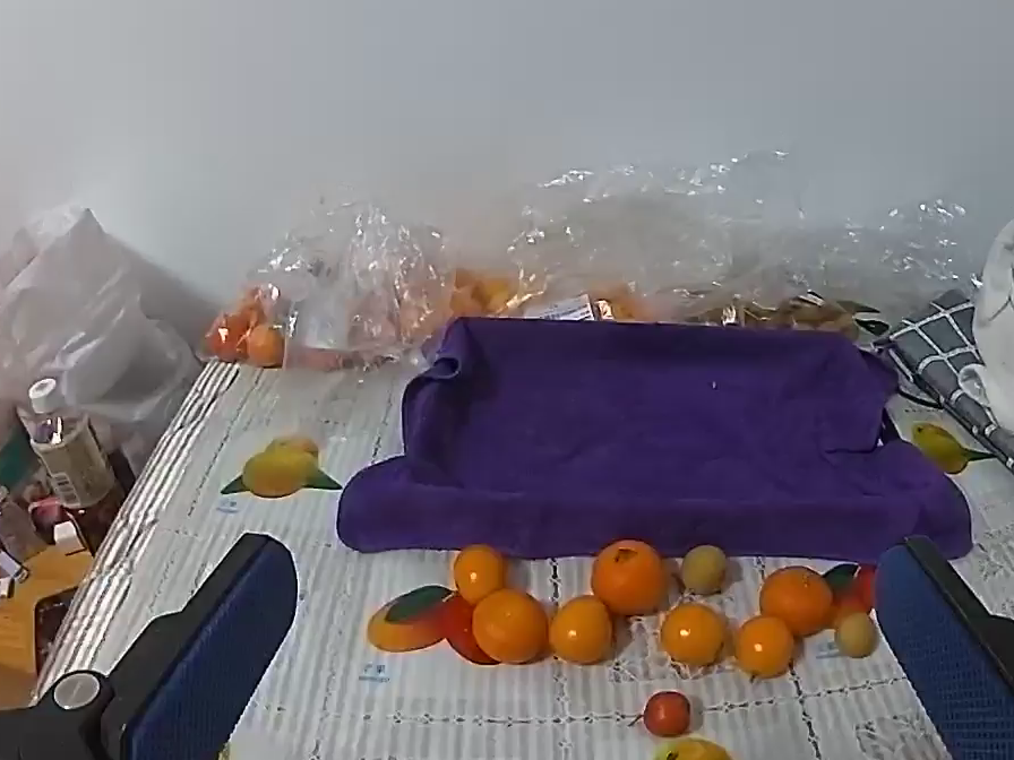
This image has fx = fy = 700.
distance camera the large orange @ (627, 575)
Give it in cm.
35.7
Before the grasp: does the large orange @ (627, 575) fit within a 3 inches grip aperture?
Yes.
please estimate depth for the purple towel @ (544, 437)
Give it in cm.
49.1
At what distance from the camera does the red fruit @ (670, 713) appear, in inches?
11.6
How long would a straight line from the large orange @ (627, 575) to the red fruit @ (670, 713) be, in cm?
8.3
